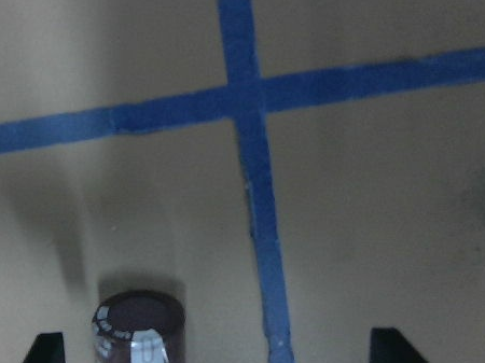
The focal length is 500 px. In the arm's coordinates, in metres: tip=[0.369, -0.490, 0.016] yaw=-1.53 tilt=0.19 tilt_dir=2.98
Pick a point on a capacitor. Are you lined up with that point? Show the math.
Capacitor: at (136, 323)
Going straight down, the gripper lands at: (210, 308)
Offset right in the picture: about -0.025 m
Offset up in the picture: about 0.008 m (measured parallel to the ground, though from here the point appears below the landing spot)
Picture right, in the arm's axes = (cos(yaw), sin(yaw)) = (cos(-1.53), sin(-1.53)) = (0.041, -0.999)
Picture up, in the arm's axes = (-sin(yaw), cos(yaw)) = (0.999, 0.041)
Move = offset right * picture right + offset up * picture up = -0.025 * (0.041, -0.999) + 0.008 * (0.999, 0.041) = (0.007, 0.025) m
Goal = tip + move = (0.369, -0.490) + (0.007, 0.025) = (0.376, -0.465) m
Length of the move = sqrt(0.007^2 + 0.025^2) = 0.026 m
Lined up (within 0.02 m)? 0.026 >= 0.02, so no
